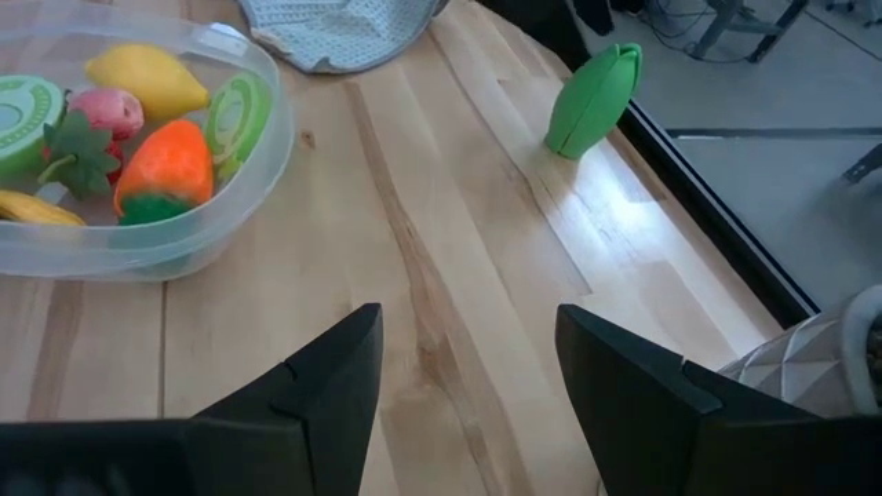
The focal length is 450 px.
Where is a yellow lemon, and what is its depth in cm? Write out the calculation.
Location: (135, 68)
Edge pixels: (137, 97), (167, 52)
Size in pixels = sqrt((167 - 137)^2 + (97 - 52)^2) = 54 px
True size: about 3.2 cm
Distance from the camera = focal length * true size / size in pixels = 450 * 3.2 / 54 = 26.7 cm
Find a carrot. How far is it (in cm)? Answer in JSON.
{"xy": [170, 171], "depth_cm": 20.6}
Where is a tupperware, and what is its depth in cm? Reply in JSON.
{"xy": [57, 33], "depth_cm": 25.7}
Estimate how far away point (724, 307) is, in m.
0.304
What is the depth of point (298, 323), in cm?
22.5
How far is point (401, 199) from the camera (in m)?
0.296
